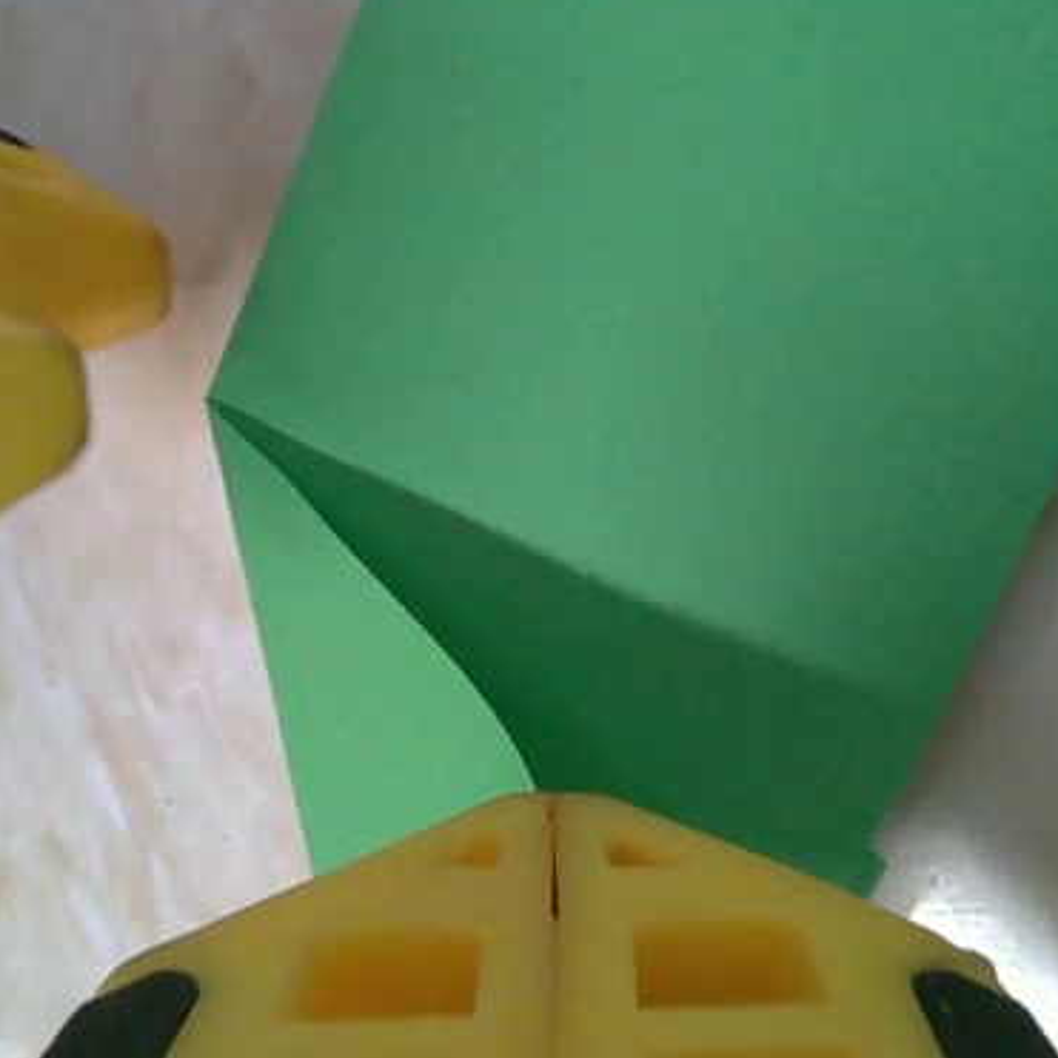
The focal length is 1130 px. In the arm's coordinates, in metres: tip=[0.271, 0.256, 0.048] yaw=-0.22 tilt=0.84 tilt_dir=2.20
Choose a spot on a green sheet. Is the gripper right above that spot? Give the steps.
Green sheet: pixel (771, 221)
Going straight down, the gripper lands at: (747, 780)
Offset right in the picture ≈ 0.004 m
Offset up in the picture ≈ 0.059 m
Picture right, in the arm's axes = (cos(yaw), sin(yaw)) = (cos(-0.22), sin(-0.22)) = (0.976, -0.218)
Picture up, in the arm's axes = (-sin(yaw), cos(yaw)) = (0.218, 0.976)
Move = offset right × picture right + offset up × picture up = 0.004 × (0.976, -0.218) + 0.059 × (0.218, 0.976) = (0.017, 0.057) m
New position = tip + move = (0.271, 0.256) + (0.017, 0.057) = (0.288, 0.313) m
Distance to move = √(0.017² + 0.057²) = 0.059 m
Lined up (within 0.02 m)? 0.059 ≥ 0.02, so no
